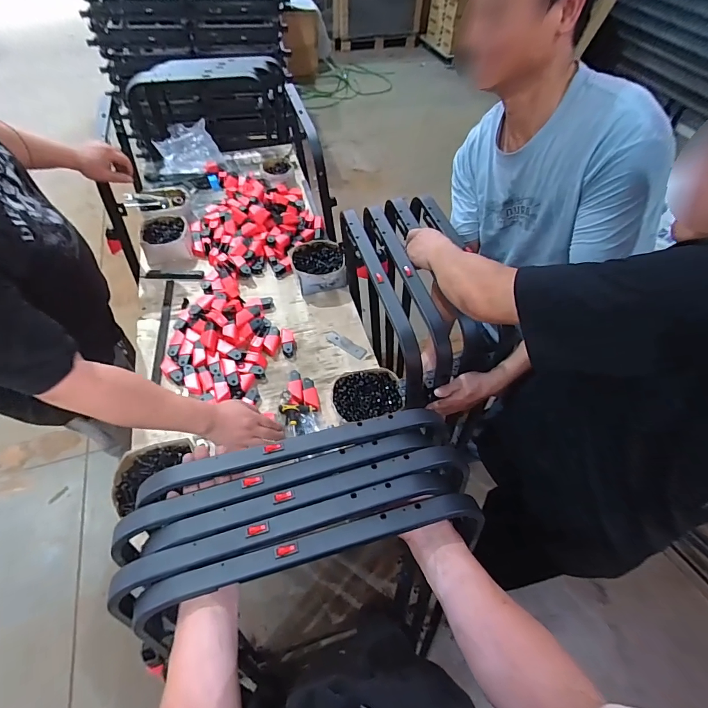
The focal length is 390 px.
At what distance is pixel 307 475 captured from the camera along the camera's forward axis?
0.54 metres

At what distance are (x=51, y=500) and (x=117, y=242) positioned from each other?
1.04 meters

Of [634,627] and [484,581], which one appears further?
[634,627]

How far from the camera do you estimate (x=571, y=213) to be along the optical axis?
710 mm

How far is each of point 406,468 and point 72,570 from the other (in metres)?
1.44

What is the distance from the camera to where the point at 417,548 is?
539 millimetres

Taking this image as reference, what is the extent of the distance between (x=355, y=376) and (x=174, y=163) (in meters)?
1.22

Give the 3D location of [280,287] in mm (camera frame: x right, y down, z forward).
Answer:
(-226, -203, 1189)

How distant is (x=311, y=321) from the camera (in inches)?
44.16

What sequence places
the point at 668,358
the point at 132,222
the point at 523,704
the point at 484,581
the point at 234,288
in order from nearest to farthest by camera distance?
the point at 523,704 → the point at 484,581 → the point at 668,358 → the point at 234,288 → the point at 132,222

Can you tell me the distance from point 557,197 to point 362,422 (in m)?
0.56

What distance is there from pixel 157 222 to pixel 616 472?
1.36 m

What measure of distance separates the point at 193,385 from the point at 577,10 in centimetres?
103.2

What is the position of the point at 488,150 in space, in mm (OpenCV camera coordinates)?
(290, -438, 836)

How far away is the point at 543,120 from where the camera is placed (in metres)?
0.72

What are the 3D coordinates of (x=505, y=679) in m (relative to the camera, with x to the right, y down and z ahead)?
(0.164, 0.353, 0.422)

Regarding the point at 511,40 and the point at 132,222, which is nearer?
the point at 511,40

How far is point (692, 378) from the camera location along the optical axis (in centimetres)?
56.1

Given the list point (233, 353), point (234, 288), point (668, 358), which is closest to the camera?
point (668, 358)

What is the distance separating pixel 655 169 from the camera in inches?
25.13

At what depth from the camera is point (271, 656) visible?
1243 mm

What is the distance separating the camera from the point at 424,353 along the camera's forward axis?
85.5cm
